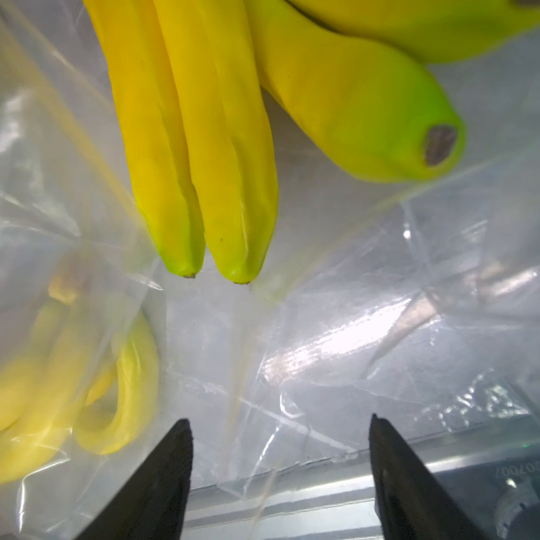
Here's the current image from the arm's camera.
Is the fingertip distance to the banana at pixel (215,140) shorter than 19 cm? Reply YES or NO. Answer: YES.
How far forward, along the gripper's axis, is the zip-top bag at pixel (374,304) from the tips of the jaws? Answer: ~88 mm.
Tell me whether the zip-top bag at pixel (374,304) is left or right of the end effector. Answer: Right.
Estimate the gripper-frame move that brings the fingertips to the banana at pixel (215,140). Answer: Left 25 mm, up 76 mm, forward 53 mm.
